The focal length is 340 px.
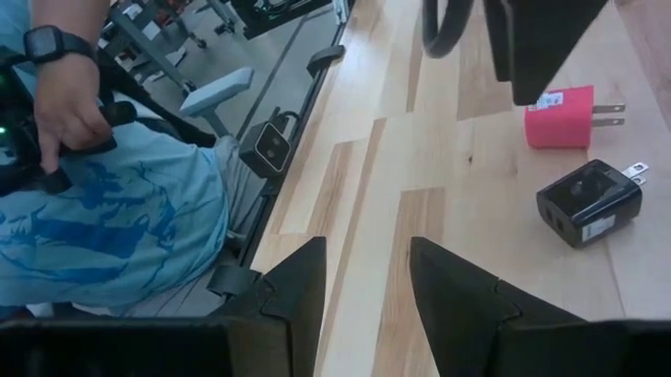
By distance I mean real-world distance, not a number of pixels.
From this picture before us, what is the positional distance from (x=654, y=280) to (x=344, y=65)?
0.404 metres

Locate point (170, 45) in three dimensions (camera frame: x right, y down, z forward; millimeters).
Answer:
(-1794, -1572, 3637)

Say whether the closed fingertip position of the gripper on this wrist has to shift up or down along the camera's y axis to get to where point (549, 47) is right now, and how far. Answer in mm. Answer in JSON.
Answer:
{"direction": "up", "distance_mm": 89}

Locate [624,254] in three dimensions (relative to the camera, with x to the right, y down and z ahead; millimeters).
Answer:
(161, 36, 188)

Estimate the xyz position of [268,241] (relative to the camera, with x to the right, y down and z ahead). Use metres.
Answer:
(-0.067, 0.049, 0.334)

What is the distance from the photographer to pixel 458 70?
0.352 meters

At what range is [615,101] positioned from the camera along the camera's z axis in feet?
0.809

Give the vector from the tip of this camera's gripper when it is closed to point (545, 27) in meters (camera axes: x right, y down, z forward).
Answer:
(0.088, -0.096, 0.050)

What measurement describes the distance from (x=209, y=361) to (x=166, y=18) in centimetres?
455.1

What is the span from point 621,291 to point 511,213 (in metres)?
0.074

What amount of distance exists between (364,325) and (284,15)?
0.682 meters

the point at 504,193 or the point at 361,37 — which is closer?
the point at 504,193

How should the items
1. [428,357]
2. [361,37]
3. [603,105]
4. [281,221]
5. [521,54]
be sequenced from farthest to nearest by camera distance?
[361,37], [281,221], [603,105], [428,357], [521,54]

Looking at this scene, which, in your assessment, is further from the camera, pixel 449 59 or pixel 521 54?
pixel 449 59

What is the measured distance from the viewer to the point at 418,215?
0.884 ft

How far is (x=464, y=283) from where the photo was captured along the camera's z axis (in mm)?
73

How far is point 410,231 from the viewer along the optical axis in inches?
10.39

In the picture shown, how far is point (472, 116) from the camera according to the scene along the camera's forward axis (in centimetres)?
30.4

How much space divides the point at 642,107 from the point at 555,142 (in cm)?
6.2

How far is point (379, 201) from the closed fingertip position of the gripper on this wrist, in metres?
0.190

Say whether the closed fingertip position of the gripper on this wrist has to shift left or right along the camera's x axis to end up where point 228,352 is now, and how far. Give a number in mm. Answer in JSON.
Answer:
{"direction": "left", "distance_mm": 22}

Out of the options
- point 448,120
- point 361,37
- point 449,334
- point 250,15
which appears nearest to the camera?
point 449,334

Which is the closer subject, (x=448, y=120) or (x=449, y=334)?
(x=449, y=334)

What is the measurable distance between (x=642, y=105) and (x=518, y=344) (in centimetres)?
27.2

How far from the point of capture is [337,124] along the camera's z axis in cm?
39.7

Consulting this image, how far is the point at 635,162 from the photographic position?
0.214 meters

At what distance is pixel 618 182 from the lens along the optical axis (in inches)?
7.17
